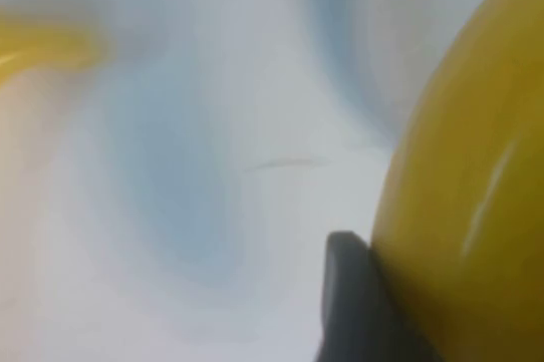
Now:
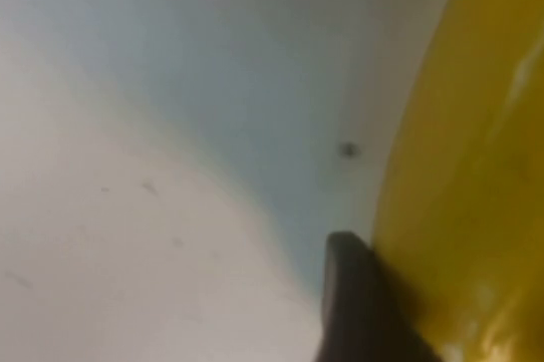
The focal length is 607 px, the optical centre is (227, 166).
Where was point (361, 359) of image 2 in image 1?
on the gripper
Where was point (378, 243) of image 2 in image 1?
on the gripper
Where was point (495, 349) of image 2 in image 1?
out of view
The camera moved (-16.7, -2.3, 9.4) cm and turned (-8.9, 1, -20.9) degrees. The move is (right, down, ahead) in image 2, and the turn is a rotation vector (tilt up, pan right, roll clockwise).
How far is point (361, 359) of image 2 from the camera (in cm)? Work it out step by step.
In image 1: it moves with the camera, so can't triangulate
Estimated depth ≈ 7.3 cm
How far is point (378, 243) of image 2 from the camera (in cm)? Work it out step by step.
In image 1: it moves with the camera, so can't triangulate
Estimated depth ≈ 11.3 cm
